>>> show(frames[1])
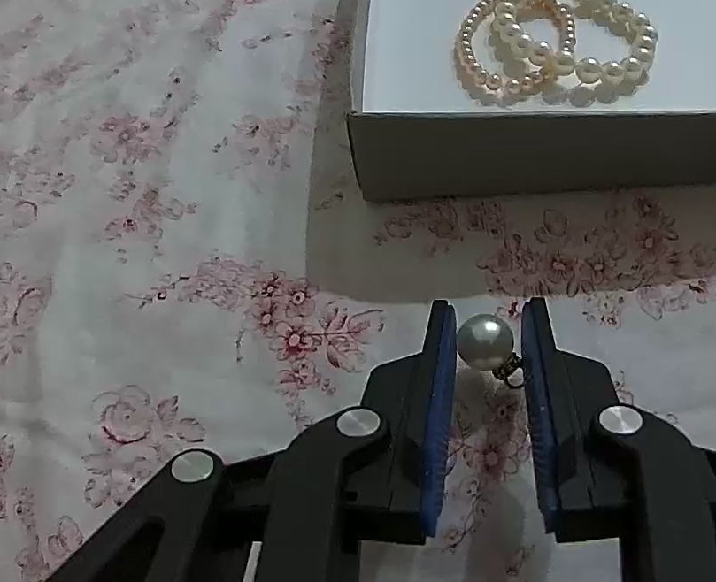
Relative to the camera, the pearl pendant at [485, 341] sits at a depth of 12 cm.
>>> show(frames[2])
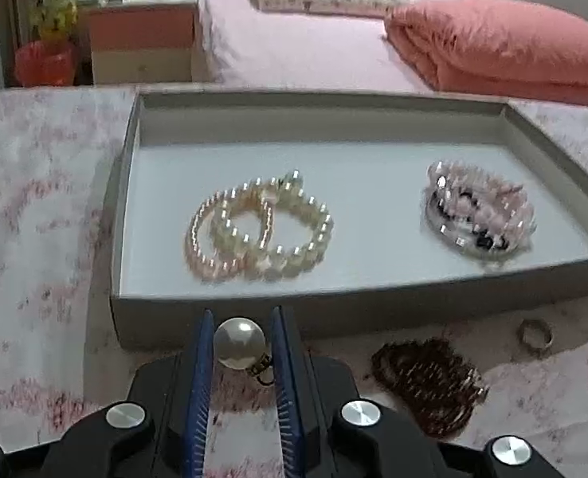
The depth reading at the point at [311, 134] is 38 cm.
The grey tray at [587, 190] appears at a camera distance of 33 cm.
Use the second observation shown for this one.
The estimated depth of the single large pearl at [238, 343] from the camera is 12 cm.
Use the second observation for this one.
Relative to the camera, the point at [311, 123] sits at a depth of 38 cm.
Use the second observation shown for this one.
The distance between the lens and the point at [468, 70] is 121 cm.
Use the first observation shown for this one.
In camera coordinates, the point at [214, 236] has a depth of 17 cm.
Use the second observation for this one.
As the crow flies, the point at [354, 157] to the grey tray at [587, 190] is 19 cm.
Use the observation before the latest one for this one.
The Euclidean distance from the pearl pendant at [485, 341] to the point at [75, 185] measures 16 cm.
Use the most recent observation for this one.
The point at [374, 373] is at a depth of 22 cm.
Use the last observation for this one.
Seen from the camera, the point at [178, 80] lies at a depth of 196 cm.
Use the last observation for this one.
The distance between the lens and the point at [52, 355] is 20 cm.
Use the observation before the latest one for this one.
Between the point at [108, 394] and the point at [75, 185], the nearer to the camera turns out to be the point at [108, 394].
